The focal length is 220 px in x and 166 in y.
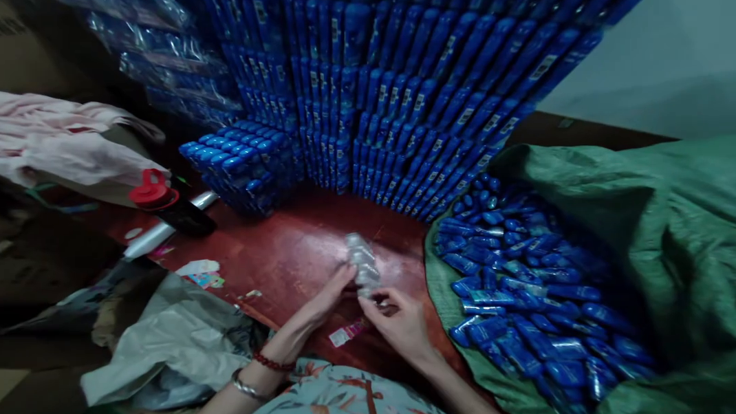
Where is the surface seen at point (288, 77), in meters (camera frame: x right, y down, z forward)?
(-0.130, -0.279, 0.362)

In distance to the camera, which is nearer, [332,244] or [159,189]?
[159,189]

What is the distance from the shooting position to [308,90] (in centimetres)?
37.2

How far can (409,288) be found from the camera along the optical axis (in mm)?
425

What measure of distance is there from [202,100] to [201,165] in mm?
195

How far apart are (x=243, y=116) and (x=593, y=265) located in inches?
30.92

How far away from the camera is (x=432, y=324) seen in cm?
38.1

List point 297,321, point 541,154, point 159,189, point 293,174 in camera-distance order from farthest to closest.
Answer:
1. point 293,174
2. point 541,154
3. point 159,189
4. point 297,321

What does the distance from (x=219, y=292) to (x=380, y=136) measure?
490 millimetres

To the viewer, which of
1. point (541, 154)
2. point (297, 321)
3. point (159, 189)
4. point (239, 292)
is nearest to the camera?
point (297, 321)

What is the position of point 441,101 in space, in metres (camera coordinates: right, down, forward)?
(0.094, -0.181, 0.302)

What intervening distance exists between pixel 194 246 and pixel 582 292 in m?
0.762

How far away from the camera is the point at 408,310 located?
275 mm

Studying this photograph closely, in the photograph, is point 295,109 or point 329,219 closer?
point 295,109

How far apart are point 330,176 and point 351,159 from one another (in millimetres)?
83

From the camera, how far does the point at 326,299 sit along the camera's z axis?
29.5 cm

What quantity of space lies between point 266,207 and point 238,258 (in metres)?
0.158

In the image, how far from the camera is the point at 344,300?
381 millimetres

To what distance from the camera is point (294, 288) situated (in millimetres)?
400

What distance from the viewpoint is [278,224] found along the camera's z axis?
50.3 cm

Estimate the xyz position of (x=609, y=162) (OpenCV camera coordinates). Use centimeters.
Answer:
(38.6, -9.4, 38.5)

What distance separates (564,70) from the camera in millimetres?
237

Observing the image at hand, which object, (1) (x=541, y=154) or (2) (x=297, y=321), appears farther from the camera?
(1) (x=541, y=154)
